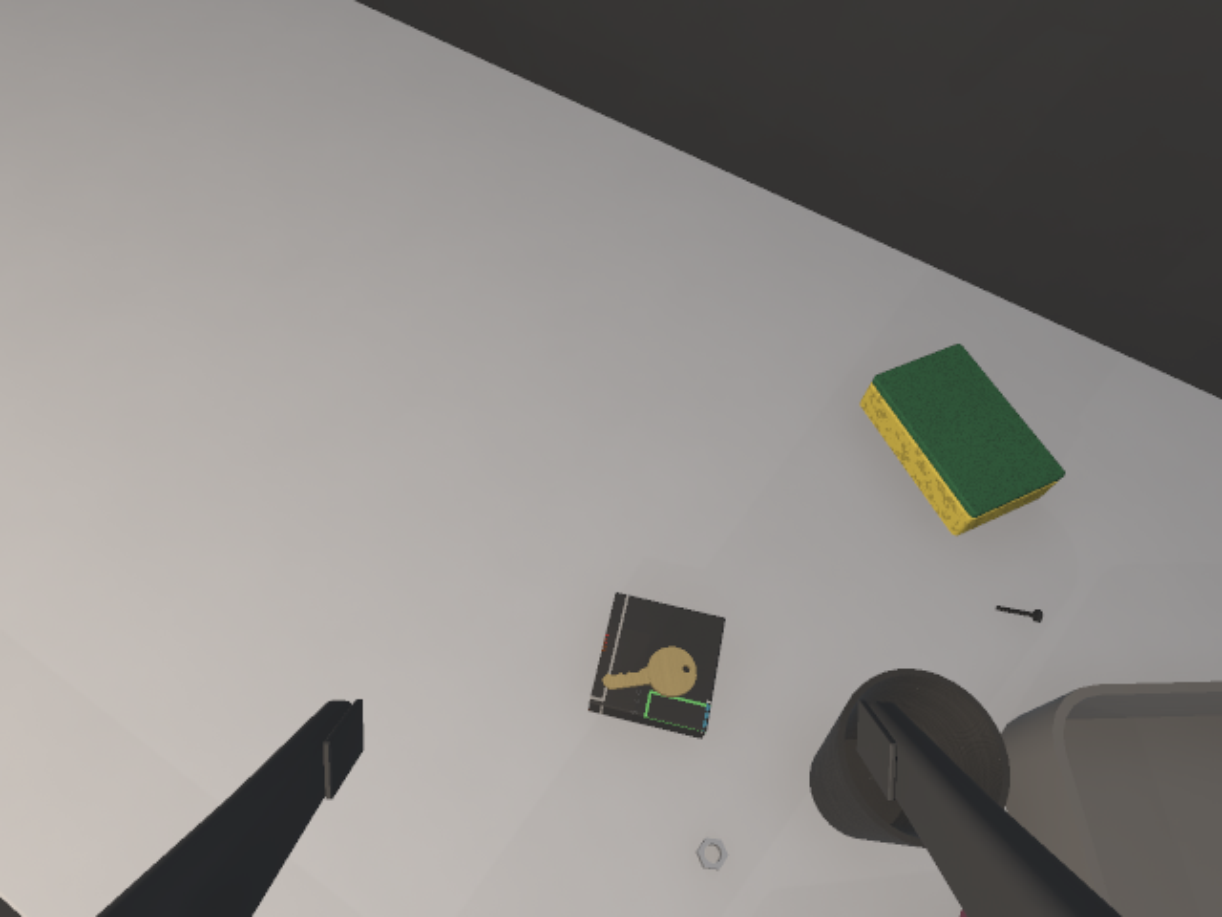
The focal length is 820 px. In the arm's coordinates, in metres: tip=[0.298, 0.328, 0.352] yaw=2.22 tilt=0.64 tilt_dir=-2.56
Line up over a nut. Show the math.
Nut: at (720, 849)
Going straight down, the gripper lands at: (584, 846)
Error right in the image ≈ 0.065 m
Error up in the image ≈ -0.002 m
Image right, in the arm's axes = (cos(yaw), sin(yaw)) = (cos(2.22), sin(2.22)) = (-0.605, 0.797)
Image up, in the arm's axes = (-sin(yaw), cos(yaw)) = (-0.797, -0.605)
Move = error right · image right + error up · image up = 0.065 · (-0.605, 0.797) + (-0.002) · (-0.797, -0.605) = (-0.038, 0.053) m
Goal = tip + move = (0.298, 0.328) + (-0.038, 0.053) = (0.260, 0.381) m
Distance to move = √((-0.038)² + 0.053²) = 0.065 m
Lined up before moving (within 0.02 m)? 0.065 ≥ 0.02, so no
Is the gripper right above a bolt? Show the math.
Bolt: at (1020, 612)
Going straight down, the gripper lands at: (584, 846)
Error right in the image ≈ 0.245 m
Error up in the image ≈ 0.119 m
Image right, in the arm's axes = (cos(yaw), sin(yaw)) = (cos(2.22), sin(2.22)) = (-0.605, 0.797)
Image up, in the arm's axes = (-sin(yaw), cos(yaw)) = (-0.797, -0.605)
Move = error right · image right + error up · image up = 0.245 · (-0.605, 0.797) + 0.119 · (-0.797, -0.605) = (-0.243, 0.123) m
Goal = tip + move = (0.298, 0.328) + (-0.243, 0.123) = (0.055, 0.451) m
Distance to move = √((-0.243)² + 0.123²) = 0.272 m
Lined up (within 0.02 m)? 0.272 ≥ 0.02, so no
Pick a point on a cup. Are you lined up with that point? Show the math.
Cup: at (938, 719)
Going straight down, the gripper lands at: (584, 846)
Error right in the image ≈ 0.160 m
Error up in the image ≈ 0.048 m
Image right, in the arm's axes = (cos(yaw), sin(yaw)) = (cos(2.22), sin(2.22)) = (-0.605, 0.797)
Image up, in the arm's axes = (-sin(yaw), cos(yaw)) = (-0.797, -0.605)
Move = error right · image right + error up · image up = 0.160 · (-0.605, 0.797) + 0.048 · (-0.797, -0.605) = (-0.135, 0.098) m
Goal = tip + move = (0.298, 0.328) + (-0.135, 0.098) = (0.163, 0.426) m
Distance to move = √((-0.135)² + 0.098²) = 0.167 m
Lined up (within 0.02 m)? 0.167 ≥ 0.02, so no
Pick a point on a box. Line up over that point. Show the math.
Box: at (634, 652)
Going straight down, the gripper lands at: (584, 846)
Error right in the image ≈ 0.024 m
Error up in the image ≈ 0.090 m
Image right, in the arm's axes = (cos(yaw), sin(yaw)) = (cos(2.22), sin(2.22)) = (-0.605, 0.797)
Image up, in the arm's axes = (-sin(yaw), cos(yaw)) = (-0.797, -0.605)
Move = error right · image right + error up · image up = 0.024 · (-0.605, 0.797) + 0.090 · (-0.797, -0.605) = (-0.086, -0.035) m
Goal = tip + move = (0.298, 0.328) + (-0.086, -0.035) = (0.212, 0.293) m
Distance to move = √((-0.086)² + (-0.035)²) = 0.093 m
Lined up before moving (within 0.02 m)? 0.093 ≥ 0.02, so no
